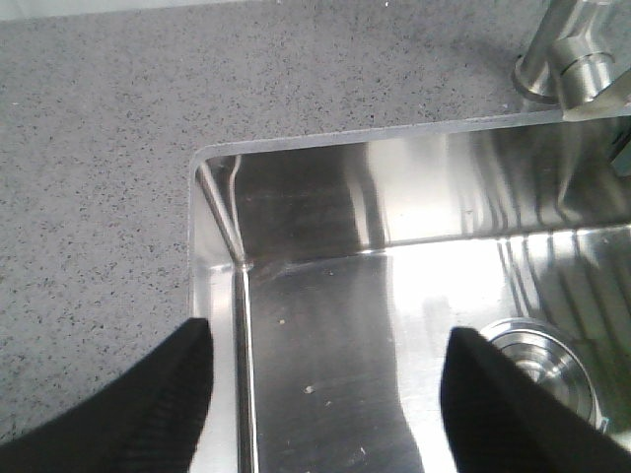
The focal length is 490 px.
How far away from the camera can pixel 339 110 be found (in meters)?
0.385

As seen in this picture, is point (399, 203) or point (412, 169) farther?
point (399, 203)

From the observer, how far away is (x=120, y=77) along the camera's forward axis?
0.402 metres

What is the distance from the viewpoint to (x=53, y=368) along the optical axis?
289mm

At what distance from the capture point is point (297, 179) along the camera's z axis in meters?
0.408

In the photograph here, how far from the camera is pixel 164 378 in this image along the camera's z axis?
8.5cm

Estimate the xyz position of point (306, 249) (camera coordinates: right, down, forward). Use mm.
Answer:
(2, 36, 512)

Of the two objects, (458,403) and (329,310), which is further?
(329,310)

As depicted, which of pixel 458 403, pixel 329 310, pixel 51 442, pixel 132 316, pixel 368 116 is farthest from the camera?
pixel 329 310

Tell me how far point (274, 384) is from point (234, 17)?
1.128ft

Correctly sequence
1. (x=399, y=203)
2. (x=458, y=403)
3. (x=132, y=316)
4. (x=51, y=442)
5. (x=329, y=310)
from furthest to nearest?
(x=329, y=310)
(x=399, y=203)
(x=132, y=316)
(x=458, y=403)
(x=51, y=442)

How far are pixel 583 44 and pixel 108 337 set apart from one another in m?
0.368

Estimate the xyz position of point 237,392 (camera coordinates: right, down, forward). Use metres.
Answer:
(-0.062, 0.165, 0.454)

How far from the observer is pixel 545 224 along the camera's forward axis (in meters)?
0.537

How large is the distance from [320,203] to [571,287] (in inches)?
11.61

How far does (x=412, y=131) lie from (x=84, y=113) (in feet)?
0.844

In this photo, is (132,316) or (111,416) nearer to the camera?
(111,416)

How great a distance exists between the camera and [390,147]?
0.391m

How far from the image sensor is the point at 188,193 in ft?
1.141

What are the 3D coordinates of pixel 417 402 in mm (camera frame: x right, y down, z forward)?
(108, 179, 467)

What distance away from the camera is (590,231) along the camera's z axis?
550mm

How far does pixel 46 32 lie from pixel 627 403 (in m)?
0.638

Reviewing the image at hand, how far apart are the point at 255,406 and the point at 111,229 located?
22.7cm
